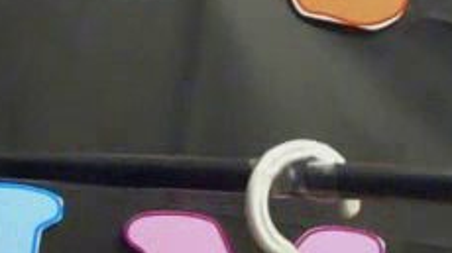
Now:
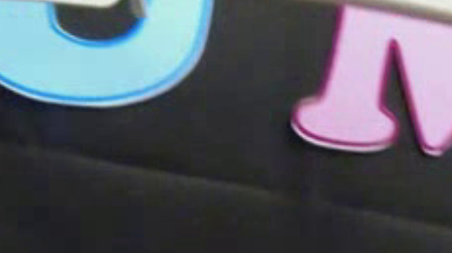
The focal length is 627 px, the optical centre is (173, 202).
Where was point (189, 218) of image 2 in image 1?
out of view
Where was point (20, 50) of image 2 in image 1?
out of view
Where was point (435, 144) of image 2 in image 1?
out of view
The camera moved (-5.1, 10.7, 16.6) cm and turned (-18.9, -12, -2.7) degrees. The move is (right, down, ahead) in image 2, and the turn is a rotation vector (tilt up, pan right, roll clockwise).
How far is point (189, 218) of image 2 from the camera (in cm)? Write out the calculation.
Match in image 1: out of view, so can't triangulate
Depth ~ 67.8 cm
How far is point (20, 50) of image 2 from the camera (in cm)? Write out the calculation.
Match in image 1: out of view, so can't triangulate
Depth ~ 67.4 cm
